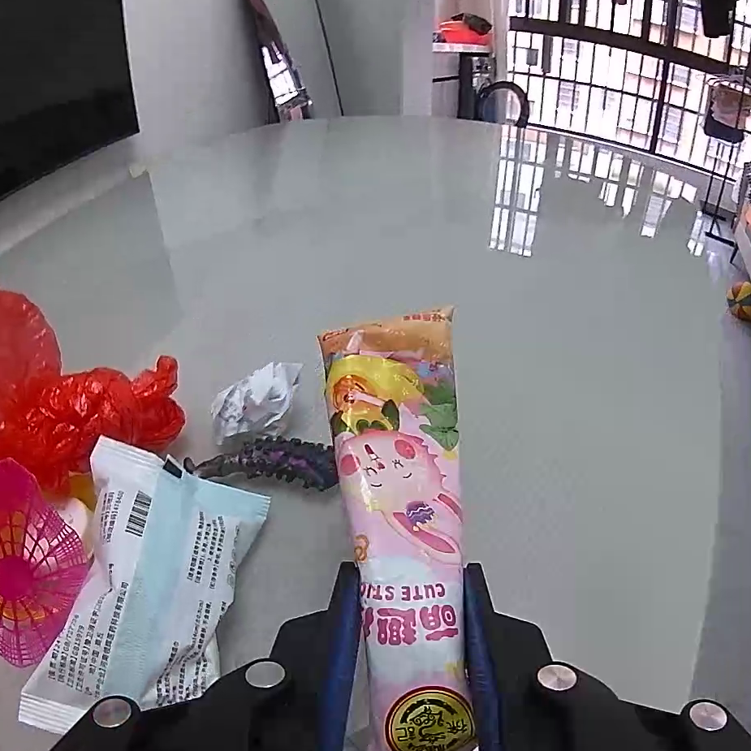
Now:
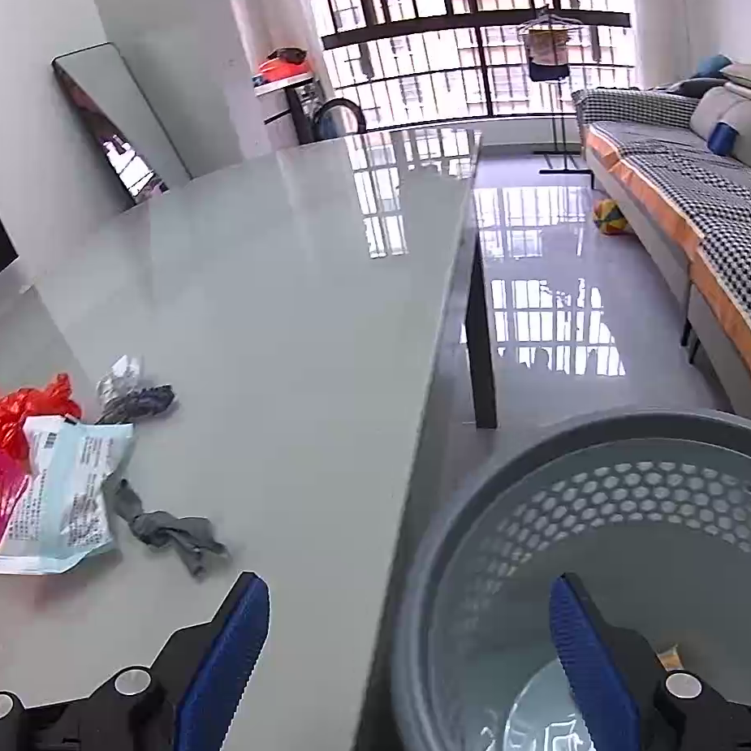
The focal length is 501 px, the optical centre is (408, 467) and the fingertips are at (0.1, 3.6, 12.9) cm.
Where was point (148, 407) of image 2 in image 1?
[299, 473]
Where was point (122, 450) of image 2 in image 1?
[248, 542]
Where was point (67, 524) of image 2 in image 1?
[154, 685]
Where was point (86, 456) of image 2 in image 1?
[198, 566]
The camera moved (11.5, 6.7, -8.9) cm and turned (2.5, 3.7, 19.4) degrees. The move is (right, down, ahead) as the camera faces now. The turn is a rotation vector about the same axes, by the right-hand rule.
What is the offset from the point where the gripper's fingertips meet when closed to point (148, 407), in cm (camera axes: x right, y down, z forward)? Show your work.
Same point in image 1: (299, 473)
Lens distortion: too large to triangulate
Depth by eye ~ 29.2 cm
Right of the camera ~ -16.8 cm
Down from the camera ~ -3.9 cm
Offset = (right, down, depth) - fingertips = (-16.8, -3.9, 29.2) - (0.1, 3.6, 12.9) = (-16.9, -7.5, 16.3) cm
Between the fingers? no
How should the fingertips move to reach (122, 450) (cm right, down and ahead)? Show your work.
Same point in image 1: (248, 542)
Lens distortion: large, but it has little effect on this depth
Corrected for the turn = (248, 542) rotated by (-2.5, -3.7, -19.4) degrees = (250, 622)
Disparity in y = 622 - 450 = 172 px
Pixels from centre = 622 - 467 = 155 px
Depth = (focal length * move down - pixels from centre * move ahead) / disparity = (501 * 6.7 - 155 * (-8.9)) / 172 = (3356.7 - (-1379.5)) / 172 = 4736.2 / 172 = 27.5 cm
Right of the camera ~ -17.8 cm
Down from the camera ~ -1.1 cm
Offset = (right, down, depth) - fingertips = (-17.8, -1.1, 27.5) - (0.1, 3.6, 12.9) = (-17.9, -4.7, 14.6) cm
Between the fingers? no
